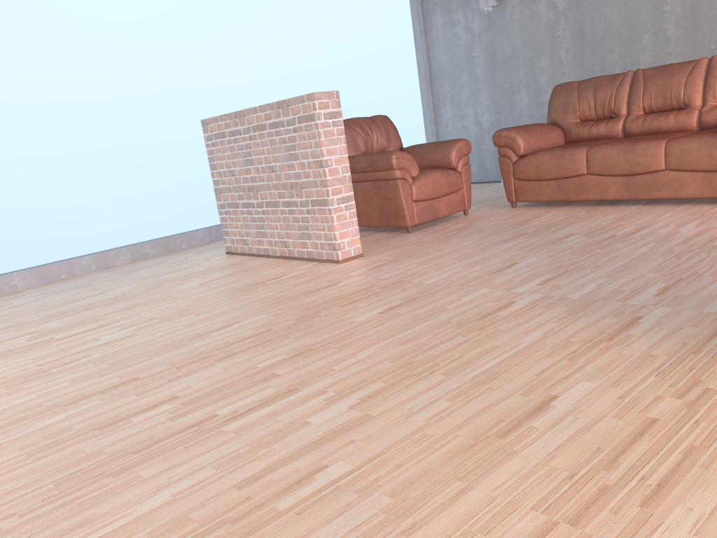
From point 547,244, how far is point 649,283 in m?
1.05

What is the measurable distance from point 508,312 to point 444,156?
2745 millimetres

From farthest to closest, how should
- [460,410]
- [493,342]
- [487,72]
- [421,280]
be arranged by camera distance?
[487,72]
[421,280]
[493,342]
[460,410]

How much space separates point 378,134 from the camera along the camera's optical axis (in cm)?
527

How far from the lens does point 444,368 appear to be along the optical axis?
201 cm

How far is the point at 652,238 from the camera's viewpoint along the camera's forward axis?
3367 mm

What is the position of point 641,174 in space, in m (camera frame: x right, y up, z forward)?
(1.97, 0.66, 4.33)

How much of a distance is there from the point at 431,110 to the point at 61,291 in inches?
195

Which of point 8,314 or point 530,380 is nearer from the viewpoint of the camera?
point 530,380

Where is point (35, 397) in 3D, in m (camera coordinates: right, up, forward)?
(-1.20, -0.48, 2.30)

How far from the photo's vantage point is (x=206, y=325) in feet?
9.67

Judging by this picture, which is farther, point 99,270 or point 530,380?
point 99,270

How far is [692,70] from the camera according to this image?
4.61m

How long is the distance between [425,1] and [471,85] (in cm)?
119

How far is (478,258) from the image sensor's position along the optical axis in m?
3.50

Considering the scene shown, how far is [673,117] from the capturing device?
4.63 m

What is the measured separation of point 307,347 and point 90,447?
87 cm

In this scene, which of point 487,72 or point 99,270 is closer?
point 99,270

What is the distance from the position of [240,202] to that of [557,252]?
2368mm

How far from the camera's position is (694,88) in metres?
4.57

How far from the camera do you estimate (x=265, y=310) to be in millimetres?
3057

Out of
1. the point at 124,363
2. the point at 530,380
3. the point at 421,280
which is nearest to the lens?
the point at 530,380

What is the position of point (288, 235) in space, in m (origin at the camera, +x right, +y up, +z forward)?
(-0.49, 0.23, 4.28)
